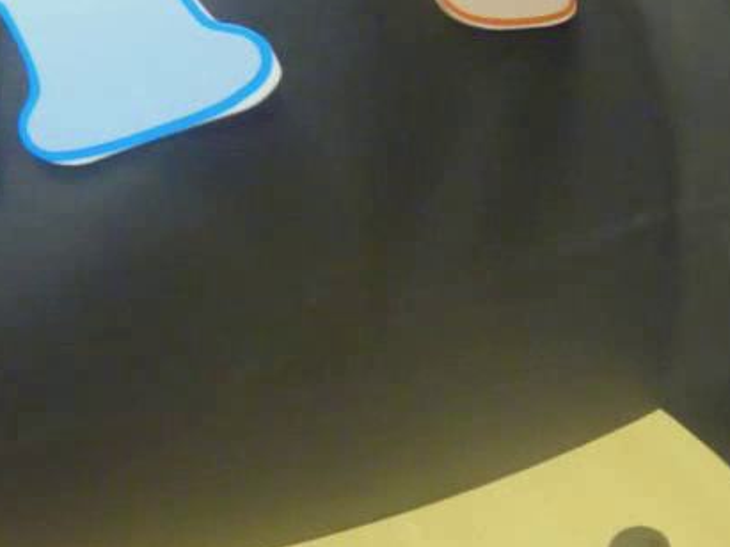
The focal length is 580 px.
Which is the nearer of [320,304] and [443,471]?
[320,304]

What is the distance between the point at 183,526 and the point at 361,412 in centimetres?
16.3

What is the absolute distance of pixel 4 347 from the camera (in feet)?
0.985

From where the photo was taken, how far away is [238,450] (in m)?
0.362

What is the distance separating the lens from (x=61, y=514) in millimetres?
335

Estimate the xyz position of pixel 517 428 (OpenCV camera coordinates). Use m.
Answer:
(0.130, 0.125, 0.433)

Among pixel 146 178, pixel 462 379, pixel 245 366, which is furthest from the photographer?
pixel 462 379

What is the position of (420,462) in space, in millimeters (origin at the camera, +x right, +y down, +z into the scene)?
(49, 151, 410)

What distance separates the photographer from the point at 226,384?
0.348 m

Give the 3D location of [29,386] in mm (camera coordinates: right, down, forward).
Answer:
(-212, 80, 310)

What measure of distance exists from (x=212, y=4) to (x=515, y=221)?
0.237m

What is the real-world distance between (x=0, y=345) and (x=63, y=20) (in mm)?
237

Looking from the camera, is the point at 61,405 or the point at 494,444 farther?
the point at 494,444

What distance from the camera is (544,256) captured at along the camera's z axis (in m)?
0.399

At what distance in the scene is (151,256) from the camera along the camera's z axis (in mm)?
316

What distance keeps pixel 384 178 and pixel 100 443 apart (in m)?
0.269

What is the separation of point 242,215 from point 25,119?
0.459 feet

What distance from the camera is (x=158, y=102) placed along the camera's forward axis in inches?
11.42

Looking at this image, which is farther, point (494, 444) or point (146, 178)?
point (494, 444)

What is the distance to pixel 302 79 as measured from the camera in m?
0.319

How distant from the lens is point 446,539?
390mm

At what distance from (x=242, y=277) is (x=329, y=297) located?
5.6cm

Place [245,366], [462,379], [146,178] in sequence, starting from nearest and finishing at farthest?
[146,178] < [245,366] < [462,379]
